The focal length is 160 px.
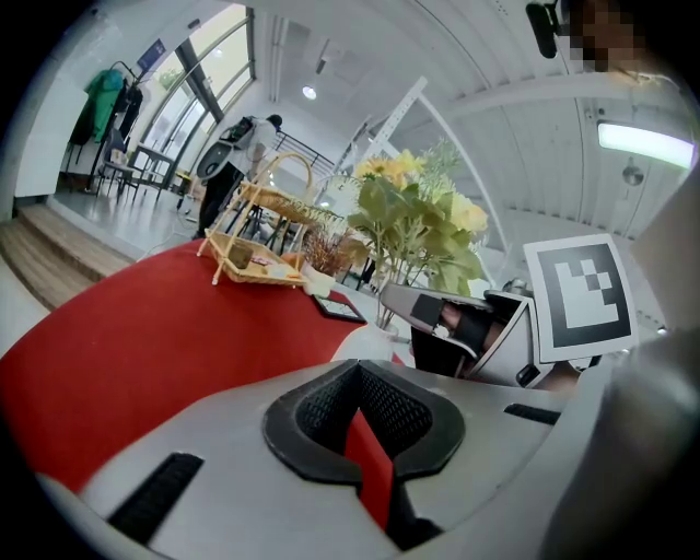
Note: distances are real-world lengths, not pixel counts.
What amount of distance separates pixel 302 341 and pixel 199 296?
0.191 m

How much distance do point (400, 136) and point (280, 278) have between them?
1.247 m

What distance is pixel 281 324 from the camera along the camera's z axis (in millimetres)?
284

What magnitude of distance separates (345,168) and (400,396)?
3.928 ft

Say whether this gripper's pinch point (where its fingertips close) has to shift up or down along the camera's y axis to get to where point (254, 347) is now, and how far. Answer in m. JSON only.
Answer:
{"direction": "down", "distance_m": 0.041}

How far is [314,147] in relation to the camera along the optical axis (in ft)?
13.512

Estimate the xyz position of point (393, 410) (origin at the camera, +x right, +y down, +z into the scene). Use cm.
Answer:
(2.0, 6.8, 7.1)

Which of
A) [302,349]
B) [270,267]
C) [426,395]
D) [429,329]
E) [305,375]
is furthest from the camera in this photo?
[270,267]

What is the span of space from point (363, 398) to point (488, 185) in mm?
2820

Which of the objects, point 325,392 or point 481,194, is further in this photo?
point 481,194

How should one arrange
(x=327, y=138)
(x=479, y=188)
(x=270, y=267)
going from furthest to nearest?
1. (x=327, y=138)
2. (x=479, y=188)
3. (x=270, y=267)

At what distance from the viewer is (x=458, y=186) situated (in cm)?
108.5

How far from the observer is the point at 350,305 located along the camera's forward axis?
0.605m

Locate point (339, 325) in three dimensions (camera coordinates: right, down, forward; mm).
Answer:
(-36, 119, 412)

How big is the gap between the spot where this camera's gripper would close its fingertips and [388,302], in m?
0.052

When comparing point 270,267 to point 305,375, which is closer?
point 305,375

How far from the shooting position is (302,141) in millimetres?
3879

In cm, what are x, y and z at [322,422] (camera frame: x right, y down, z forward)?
(-1.6, 7.5, 7.0)

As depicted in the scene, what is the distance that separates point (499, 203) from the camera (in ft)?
6.267

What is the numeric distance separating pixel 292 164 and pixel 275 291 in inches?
202.58

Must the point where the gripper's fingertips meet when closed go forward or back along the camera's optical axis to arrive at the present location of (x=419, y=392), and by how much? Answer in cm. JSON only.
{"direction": "back", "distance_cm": 4.4}

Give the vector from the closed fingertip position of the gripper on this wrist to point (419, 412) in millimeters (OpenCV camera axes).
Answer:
(21, 5, -52)

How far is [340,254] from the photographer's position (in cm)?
47.0

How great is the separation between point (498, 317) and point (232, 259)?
46.6 centimetres

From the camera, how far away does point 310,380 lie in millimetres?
78

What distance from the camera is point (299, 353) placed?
0.781 feet

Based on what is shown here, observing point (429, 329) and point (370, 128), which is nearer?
point (429, 329)
